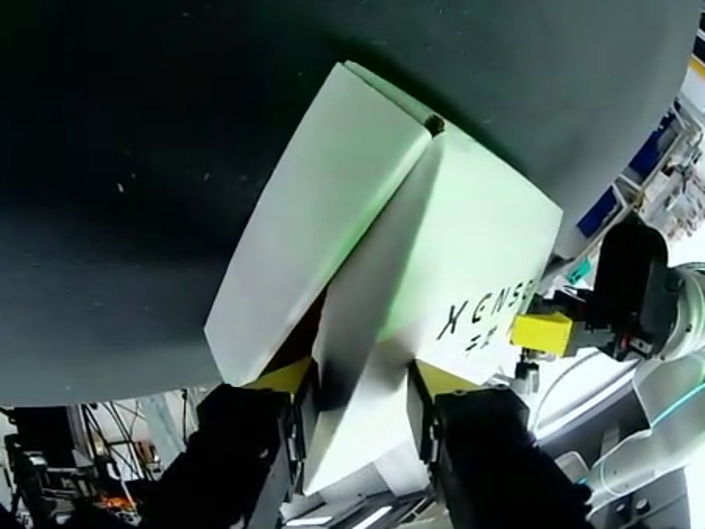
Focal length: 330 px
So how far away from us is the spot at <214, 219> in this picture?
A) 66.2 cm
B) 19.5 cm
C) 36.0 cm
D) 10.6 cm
D
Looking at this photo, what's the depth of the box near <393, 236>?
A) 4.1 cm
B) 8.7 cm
B
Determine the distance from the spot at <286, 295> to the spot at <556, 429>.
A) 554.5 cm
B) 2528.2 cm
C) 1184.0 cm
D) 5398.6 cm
A
